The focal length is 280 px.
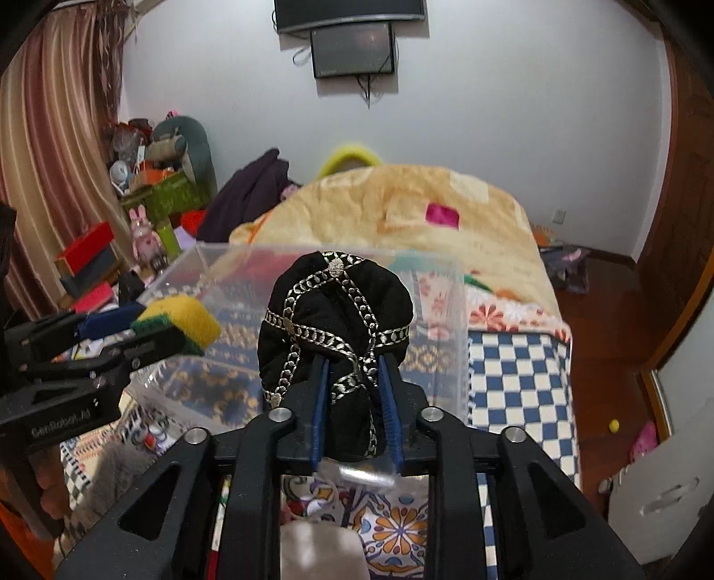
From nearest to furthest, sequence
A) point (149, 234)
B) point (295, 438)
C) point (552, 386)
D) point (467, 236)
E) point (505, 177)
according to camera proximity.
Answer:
point (295, 438)
point (552, 386)
point (467, 236)
point (149, 234)
point (505, 177)

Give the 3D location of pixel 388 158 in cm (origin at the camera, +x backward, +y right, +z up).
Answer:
(-133.5, 20.7, 73.4)

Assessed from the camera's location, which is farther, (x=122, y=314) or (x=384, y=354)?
(x=122, y=314)

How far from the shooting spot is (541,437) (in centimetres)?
14.5

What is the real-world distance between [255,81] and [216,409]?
162.6 cm

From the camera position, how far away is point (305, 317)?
0.387ft

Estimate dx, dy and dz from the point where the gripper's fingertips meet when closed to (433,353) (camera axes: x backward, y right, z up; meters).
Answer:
(-0.089, 0.069, -0.011)

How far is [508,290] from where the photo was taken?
40.7 cm

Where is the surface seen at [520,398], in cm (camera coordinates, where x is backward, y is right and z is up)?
(-17.3, 13.3, -7.9)

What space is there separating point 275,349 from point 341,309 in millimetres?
39

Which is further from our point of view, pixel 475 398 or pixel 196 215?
pixel 196 215

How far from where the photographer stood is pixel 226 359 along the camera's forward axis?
235mm

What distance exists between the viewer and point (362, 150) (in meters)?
1.318

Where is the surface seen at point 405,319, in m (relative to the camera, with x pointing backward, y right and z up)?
(-0.123, 0.025, -0.011)

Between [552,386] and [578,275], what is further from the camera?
[578,275]

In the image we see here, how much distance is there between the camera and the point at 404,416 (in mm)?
76

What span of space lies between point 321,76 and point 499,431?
4.843 feet

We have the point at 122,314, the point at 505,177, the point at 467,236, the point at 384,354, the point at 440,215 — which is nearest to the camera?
the point at 384,354

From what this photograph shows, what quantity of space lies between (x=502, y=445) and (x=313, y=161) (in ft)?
5.222

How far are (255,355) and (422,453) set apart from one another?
7.92 inches

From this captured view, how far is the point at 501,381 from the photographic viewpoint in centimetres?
18.8

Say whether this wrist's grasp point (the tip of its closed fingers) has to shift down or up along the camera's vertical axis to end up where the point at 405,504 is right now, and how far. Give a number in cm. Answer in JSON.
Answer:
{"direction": "down", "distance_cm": 9.3}

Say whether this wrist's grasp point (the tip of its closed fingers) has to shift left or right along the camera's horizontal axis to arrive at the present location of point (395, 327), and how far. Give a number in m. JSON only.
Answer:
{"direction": "right", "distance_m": 0.019}

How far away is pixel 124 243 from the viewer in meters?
1.269

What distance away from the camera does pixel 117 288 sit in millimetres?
709

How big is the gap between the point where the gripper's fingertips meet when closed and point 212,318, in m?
0.108

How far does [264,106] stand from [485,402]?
64.63 inches
